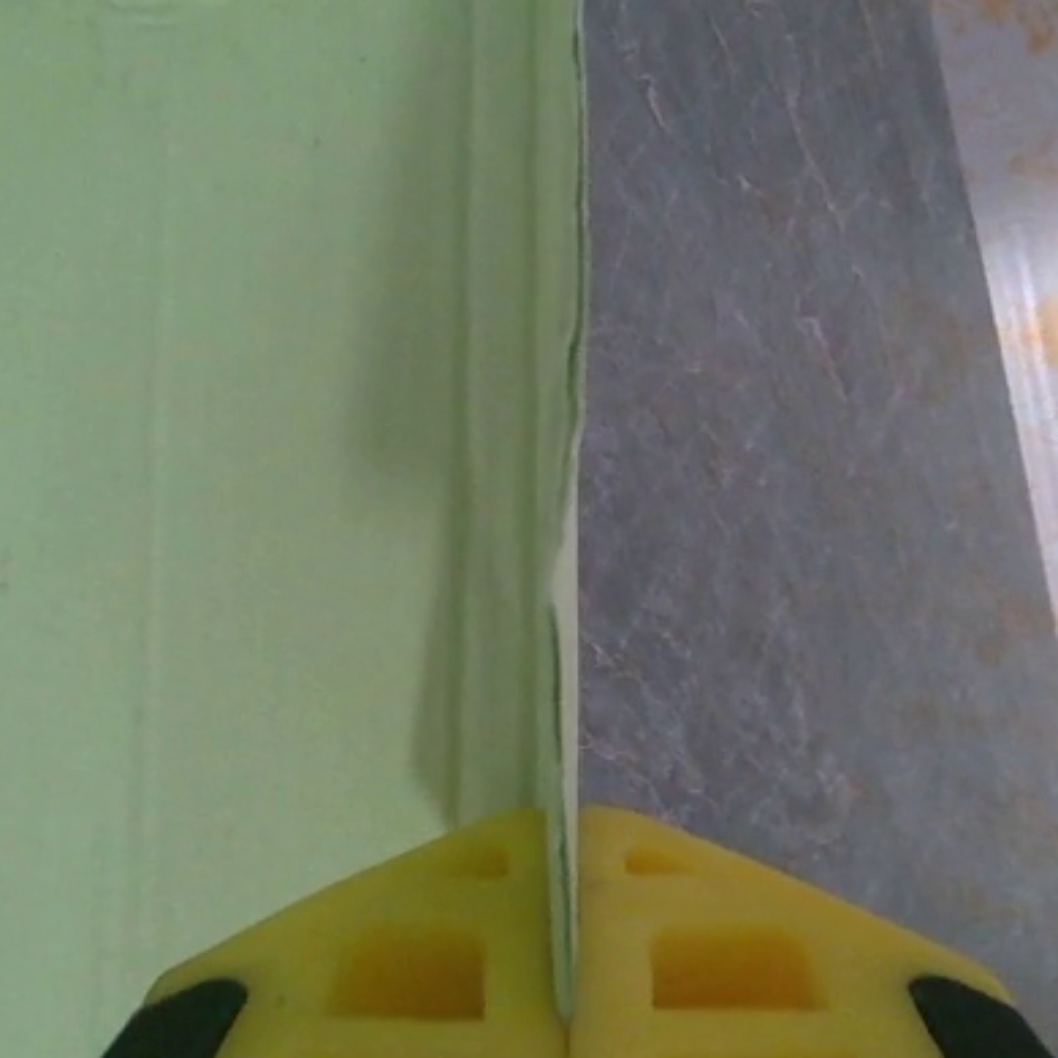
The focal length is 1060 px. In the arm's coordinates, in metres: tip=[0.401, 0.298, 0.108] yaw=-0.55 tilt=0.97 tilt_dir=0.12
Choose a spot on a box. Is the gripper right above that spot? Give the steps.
Box: pixel (99, 495)
Going straight down, the gripper lands at: (54, 728)
Gap right in the image ~ 0.006 m
Gap up in the image ~ 0.036 m
Image right, in the arm's axes = (cos(yaw), sin(yaw)) = (cos(-0.55), sin(-0.55)) = (0.853, -0.523)
Image up, in the arm's axes = (-sin(yaw), cos(yaw)) = (0.523, 0.853)
Move = gap right * image right + gap up * image up = 0.006 * (0.853, -0.523) + 0.036 * (0.523, 0.853) = (0.024, 0.028) m
Target = tip + move = (0.401, 0.298) + (0.024, 0.028) = (0.425, 0.326) m
Distance to move = sqrt(0.024**2 + 0.028**2) = 0.037 m
Lined up (within 0.02 m)? 0.037 >= 0.02, so no
